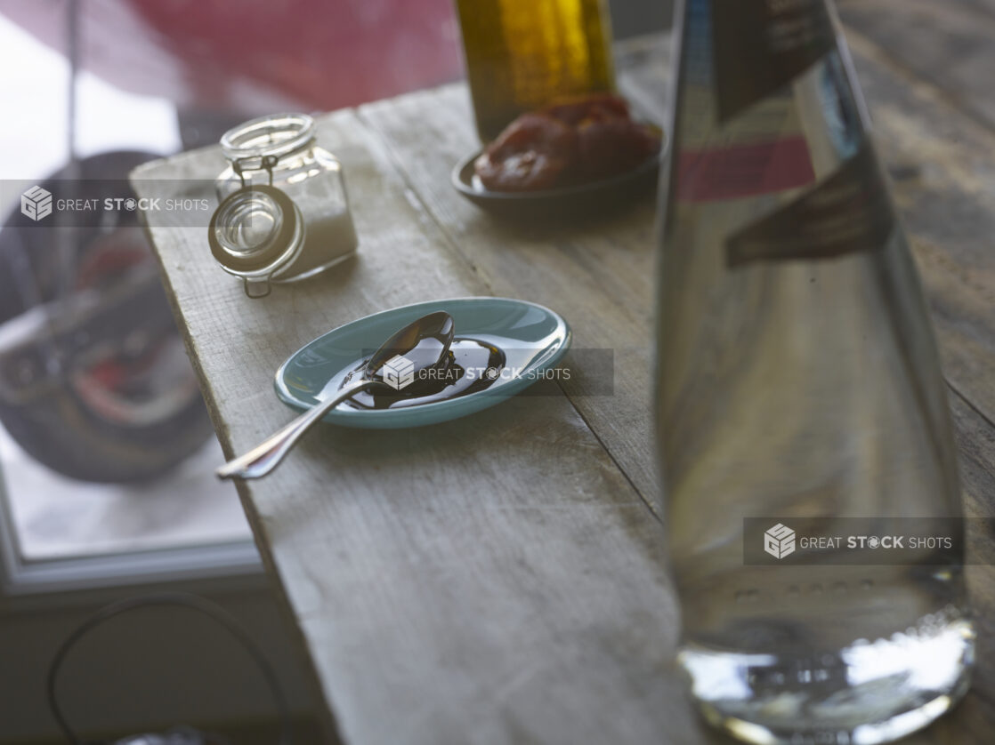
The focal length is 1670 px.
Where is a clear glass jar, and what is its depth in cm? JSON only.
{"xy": [279, 204], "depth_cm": 97.4}
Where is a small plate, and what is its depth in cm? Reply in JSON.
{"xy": [469, 319], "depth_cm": 87.3}
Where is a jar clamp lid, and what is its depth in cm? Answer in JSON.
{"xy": [255, 228], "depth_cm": 97.9}
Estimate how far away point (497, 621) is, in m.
0.682
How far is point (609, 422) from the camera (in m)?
0.807
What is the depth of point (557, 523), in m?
0.732
